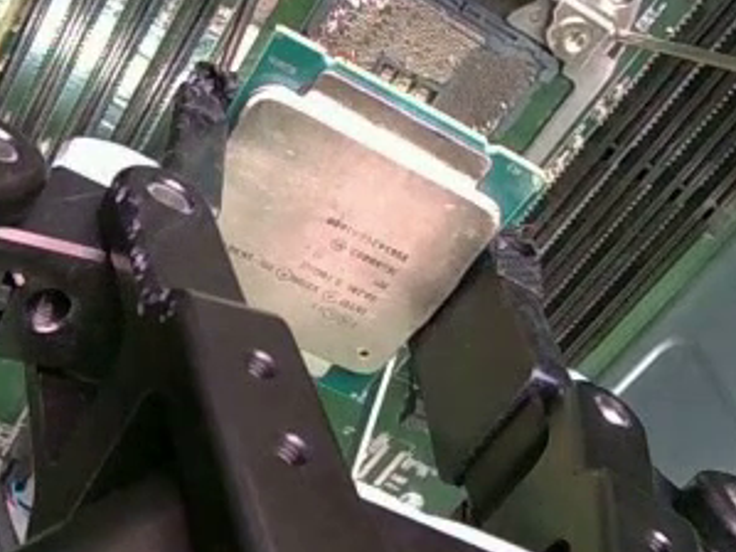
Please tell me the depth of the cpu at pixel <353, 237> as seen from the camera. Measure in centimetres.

15.2 centimetres

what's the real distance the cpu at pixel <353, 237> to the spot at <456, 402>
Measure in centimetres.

3.0 centimetres

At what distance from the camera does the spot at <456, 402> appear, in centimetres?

14.4 centimetres

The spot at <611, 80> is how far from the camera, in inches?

8.6 inches

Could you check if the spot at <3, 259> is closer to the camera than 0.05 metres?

no

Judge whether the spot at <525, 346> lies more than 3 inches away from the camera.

yes

